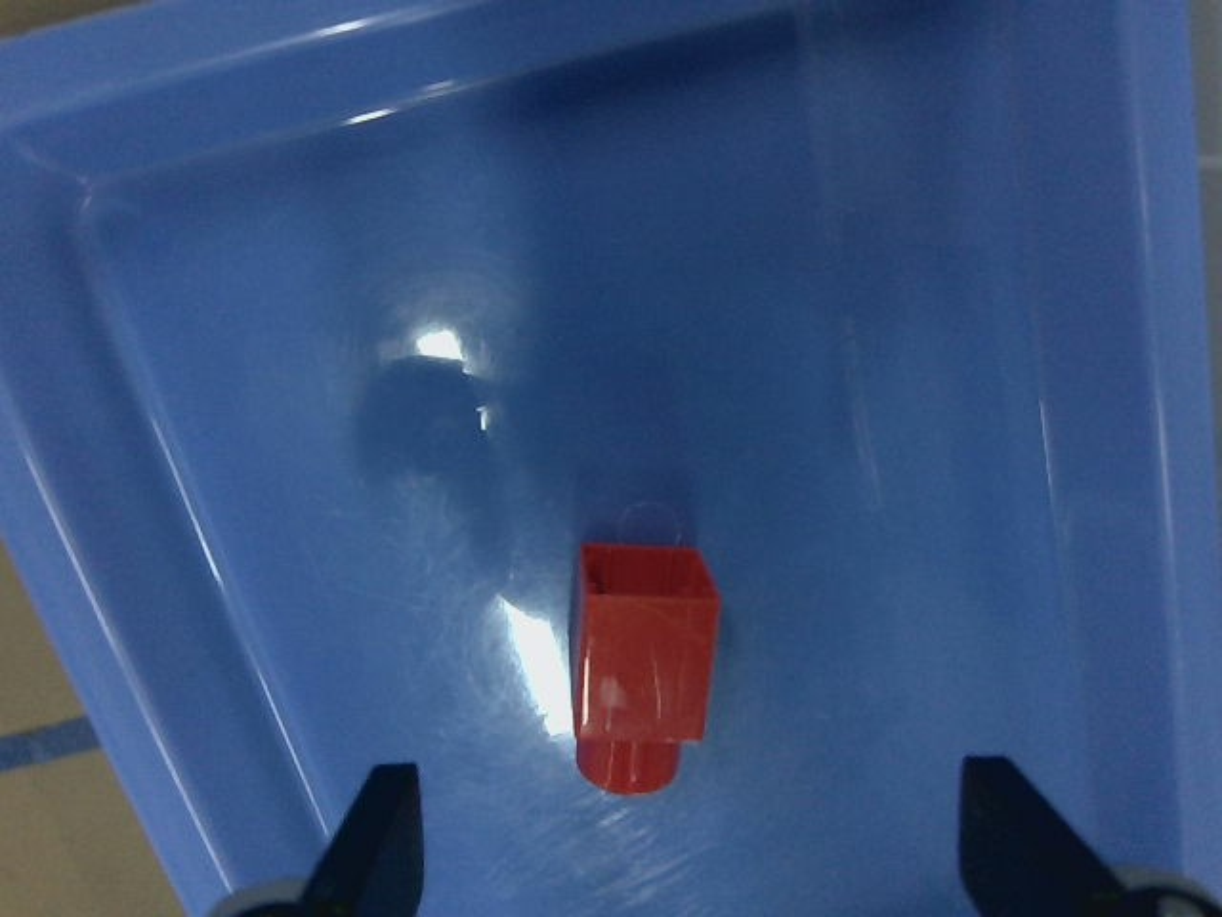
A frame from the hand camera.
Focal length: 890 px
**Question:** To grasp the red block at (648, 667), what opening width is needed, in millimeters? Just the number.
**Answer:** 33

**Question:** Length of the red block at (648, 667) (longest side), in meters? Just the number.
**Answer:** 0.062

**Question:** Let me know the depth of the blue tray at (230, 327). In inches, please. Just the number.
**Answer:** 8.1

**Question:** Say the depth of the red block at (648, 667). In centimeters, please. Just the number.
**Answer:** 20.5

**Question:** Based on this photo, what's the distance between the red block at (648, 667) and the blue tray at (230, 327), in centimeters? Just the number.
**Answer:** 12.5

